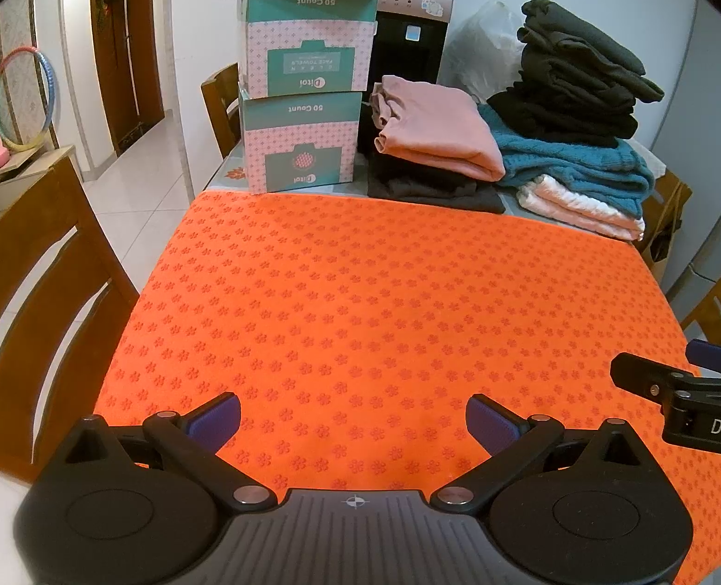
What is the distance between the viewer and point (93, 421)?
7.3cm

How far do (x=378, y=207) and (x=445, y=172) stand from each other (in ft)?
0.368

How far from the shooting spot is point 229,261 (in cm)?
38.2

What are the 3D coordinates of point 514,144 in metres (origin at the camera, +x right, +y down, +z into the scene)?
(0.254, -0.248, 0.497)

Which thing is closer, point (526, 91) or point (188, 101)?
point (526, 91)

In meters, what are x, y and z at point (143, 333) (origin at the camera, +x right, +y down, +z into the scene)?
(-0.219, 0.038, 0.300)

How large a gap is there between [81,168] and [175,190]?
3.380ft

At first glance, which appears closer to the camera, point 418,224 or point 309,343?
point 309,343

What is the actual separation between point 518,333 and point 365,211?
0.257 m

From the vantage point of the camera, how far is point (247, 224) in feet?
1.407

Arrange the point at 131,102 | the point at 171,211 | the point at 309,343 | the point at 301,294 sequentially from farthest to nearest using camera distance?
the point at 131,102, the point at 171,211, the point at 301,294, the point at 309,343

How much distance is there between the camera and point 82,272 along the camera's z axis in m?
0.406

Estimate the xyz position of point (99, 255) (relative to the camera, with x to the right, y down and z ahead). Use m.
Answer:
(-0.409, -0.065, 0.433)

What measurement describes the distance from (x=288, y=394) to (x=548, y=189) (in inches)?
19.44

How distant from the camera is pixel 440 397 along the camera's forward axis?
0.970 ft

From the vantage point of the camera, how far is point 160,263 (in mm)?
366

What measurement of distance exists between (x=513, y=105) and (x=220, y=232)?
0.521 meters

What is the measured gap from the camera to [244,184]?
49.5 cm

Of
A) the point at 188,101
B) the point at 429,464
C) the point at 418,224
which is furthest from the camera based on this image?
the point at 188,101

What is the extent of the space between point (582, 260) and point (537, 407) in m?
0.299

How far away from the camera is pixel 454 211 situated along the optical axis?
498 mm

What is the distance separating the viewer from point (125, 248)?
148.6 centimetres
